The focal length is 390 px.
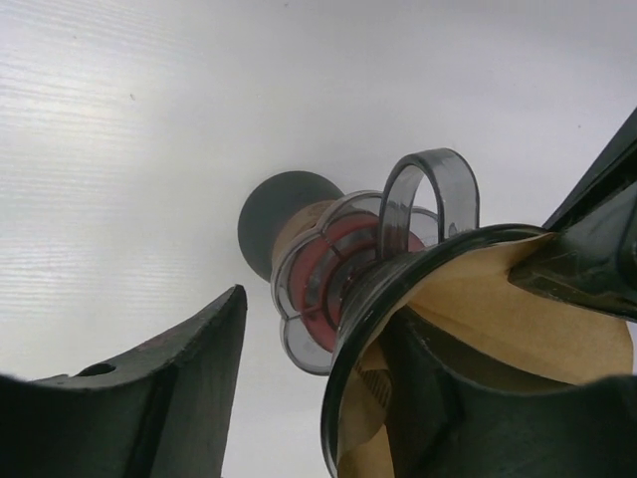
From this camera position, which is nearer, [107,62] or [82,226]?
[107,62]

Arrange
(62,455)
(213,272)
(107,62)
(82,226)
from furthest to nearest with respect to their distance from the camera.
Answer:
(213,272)
(82,226)
(107,62)
(62,455)

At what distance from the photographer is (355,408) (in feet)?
0.350

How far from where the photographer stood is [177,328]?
10.0cm

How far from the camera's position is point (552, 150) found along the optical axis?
380mm

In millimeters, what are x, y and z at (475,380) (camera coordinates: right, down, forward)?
(27, 24, 67)

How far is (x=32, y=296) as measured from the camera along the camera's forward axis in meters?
0.258

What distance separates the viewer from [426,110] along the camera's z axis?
321 mm

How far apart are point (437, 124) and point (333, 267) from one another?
213 mm

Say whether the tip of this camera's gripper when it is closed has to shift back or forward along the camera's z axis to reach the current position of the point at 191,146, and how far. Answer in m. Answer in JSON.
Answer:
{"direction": "forward", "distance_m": 0.117}

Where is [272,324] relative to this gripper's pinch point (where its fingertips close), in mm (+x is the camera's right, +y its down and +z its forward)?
(-35, 48, 177)

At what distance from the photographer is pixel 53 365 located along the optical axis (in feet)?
0.900

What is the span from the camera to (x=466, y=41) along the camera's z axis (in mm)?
316

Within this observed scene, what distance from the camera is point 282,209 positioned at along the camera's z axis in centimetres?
28.2

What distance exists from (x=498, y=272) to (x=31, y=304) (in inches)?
11.26

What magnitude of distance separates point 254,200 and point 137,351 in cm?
20.7

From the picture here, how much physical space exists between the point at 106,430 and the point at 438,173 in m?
0.104

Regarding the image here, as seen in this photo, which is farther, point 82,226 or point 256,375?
point 256,375

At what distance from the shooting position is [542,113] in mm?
364

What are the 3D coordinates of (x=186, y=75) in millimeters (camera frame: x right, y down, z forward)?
(-86, -109, 253)

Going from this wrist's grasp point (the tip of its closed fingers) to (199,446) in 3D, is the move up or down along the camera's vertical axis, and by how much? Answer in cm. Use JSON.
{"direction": "down", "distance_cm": 2.7}

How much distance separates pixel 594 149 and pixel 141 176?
43.2cm

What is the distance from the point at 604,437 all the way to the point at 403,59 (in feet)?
1.024

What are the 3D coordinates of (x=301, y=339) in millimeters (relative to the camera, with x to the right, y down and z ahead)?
(-8, 47, 189)

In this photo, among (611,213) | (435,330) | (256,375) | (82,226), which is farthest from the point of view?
(256,375)

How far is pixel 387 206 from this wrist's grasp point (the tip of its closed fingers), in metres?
0.045
